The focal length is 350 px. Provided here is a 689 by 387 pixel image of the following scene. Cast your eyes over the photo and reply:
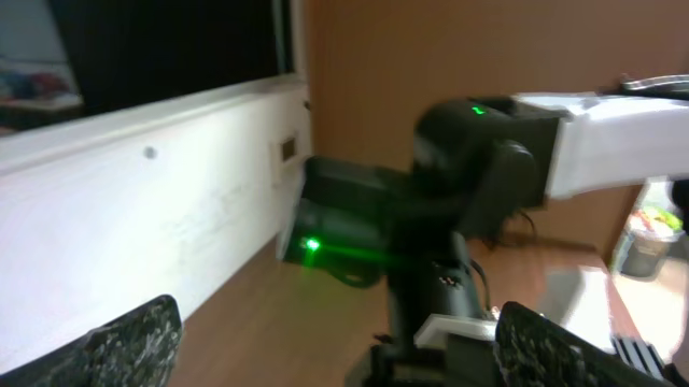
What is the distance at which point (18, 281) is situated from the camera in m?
0.402

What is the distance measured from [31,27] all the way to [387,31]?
4.103 ft

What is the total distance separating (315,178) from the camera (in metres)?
0.199

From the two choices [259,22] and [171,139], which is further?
[259,22]

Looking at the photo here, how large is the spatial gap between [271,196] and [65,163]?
0.505 meters

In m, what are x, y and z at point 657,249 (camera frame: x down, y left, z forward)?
(0.334, -1.866, 2.069)

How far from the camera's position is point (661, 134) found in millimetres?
215

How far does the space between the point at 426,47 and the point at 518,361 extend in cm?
89.9

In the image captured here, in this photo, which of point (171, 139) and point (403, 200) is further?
point (171, 139)

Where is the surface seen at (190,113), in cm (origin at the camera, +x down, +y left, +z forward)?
(-14.4, 27.6, 61.9)

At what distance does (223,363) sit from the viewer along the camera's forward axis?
1.907 feet

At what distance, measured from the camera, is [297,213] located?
202 mm

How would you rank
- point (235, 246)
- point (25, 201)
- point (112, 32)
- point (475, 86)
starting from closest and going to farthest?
point (25, 201)
point (235, 246)
point (475, 86)
point (112, 32)

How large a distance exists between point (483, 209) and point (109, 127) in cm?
52.7

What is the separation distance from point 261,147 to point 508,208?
0.705 metres

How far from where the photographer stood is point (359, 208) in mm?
208

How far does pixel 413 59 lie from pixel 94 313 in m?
0.843

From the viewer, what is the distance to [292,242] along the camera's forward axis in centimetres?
20.2

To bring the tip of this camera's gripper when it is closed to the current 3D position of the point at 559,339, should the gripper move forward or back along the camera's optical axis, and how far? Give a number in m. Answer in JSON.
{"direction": "back", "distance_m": 0.023}

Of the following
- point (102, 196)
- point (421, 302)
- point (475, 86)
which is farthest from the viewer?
point (475, 86)

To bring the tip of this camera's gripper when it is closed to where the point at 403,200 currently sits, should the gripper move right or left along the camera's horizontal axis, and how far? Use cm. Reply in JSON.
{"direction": "right", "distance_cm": 3.5}

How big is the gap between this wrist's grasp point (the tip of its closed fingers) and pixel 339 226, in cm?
11.2

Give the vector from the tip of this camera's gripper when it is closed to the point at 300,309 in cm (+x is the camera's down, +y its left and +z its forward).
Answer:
(19.7, 8.8, 60.4)

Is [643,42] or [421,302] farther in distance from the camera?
[643,42]

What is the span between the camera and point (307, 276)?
0.793 metres

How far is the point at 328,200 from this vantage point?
0.205m

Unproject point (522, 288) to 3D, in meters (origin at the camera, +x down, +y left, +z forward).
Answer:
(0.206, -0.386, 0.756)
